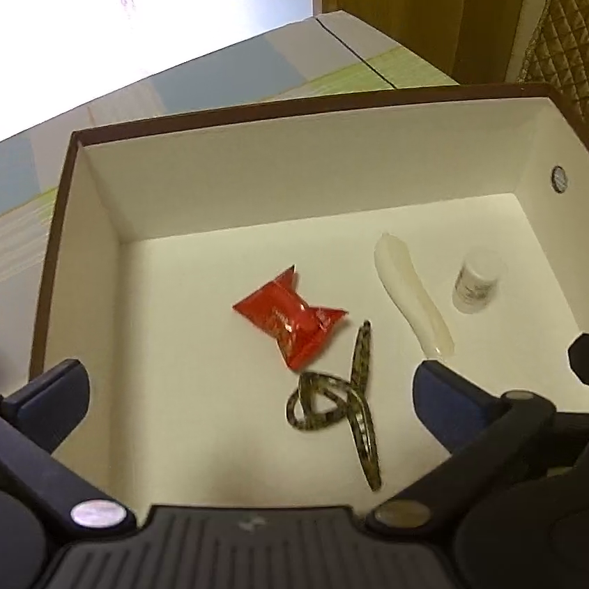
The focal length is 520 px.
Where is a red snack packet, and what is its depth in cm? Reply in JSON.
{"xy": [288, 314], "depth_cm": 33.0}
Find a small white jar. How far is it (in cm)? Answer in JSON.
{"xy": [477, 279], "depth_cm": 31.2}
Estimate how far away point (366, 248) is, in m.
0.39
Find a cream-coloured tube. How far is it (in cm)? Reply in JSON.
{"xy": [411, 293], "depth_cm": 35.1}
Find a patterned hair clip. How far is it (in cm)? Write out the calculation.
Location: (343, 398)
Opposite edges: (286, 411), (369, 406)
Apparent span = √((369 − 286)² + (411 − 406)²) = 83 px
Real span ≈ 5.1 cm
Depth = focal length × real span ÷ apparent span = 520 × 5.1 ÷ 83 = 32.0 cm
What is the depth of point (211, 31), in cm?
97.8
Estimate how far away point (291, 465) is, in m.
0.29
